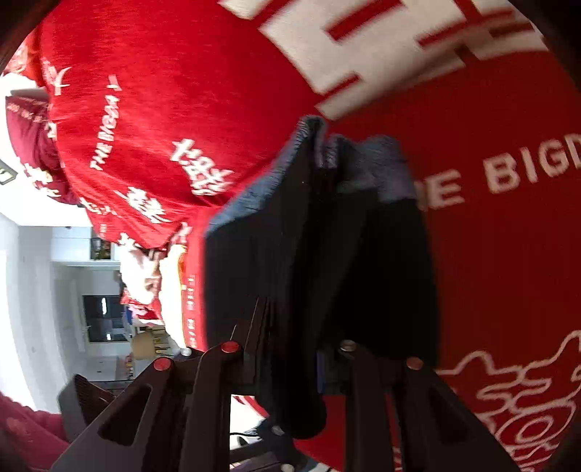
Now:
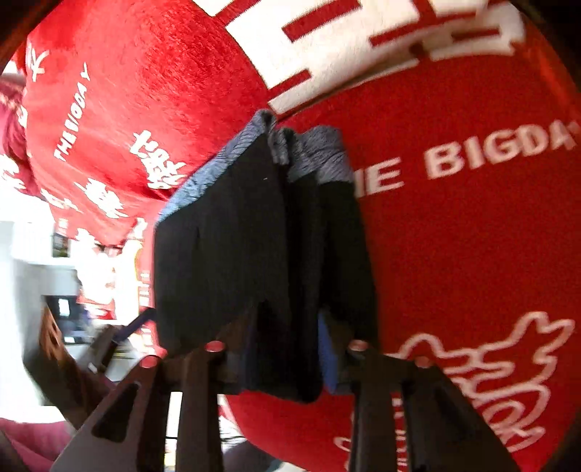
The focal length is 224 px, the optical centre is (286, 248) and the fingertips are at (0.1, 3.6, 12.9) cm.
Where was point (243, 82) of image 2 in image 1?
[289, 87]
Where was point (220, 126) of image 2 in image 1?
[268, 134]
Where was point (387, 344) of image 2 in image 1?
[445, 361]
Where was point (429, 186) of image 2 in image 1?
[490, 201]
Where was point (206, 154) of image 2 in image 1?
[254, 162]
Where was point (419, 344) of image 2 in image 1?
[471, 361]
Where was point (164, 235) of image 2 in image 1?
[215, 243]
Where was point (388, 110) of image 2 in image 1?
[440, 117]
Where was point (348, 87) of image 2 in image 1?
[398, 92]
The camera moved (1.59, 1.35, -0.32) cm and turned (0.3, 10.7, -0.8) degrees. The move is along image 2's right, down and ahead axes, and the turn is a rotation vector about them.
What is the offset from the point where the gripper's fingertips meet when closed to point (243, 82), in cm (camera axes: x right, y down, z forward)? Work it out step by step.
Match in image 1: (289, 87)
Lens distortion: too large to triangulate
Depth ≈ 17.7 cm
Right of the camera ≈ -4.3 cm
Down from the camera ≈ -16.8 cm
From the fingertips = (right, down, depth) − fingertips = (-4.3, -16.8, 17.7) − (0.1, 3.6, 12.9) = (-4.4, -20.4, 4.8) cm
Between the fingers? no
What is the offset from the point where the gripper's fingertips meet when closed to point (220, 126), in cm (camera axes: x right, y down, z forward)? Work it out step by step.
Match in image 1: (268, 134)
Lens distortion: too large to triangulate
Depth ≈ 23.1 cm
Right of the camera ≈ -7.9 cm
Down from the camera ≈ -14.6 cm
From the fingertips = (right, down, depth) − fingertips = (-7.9, -14.6, 23.1) − (0.1, 3.6, 12.9) = (-8.0, -18.2, 10.2) cm
Between the fingers? no
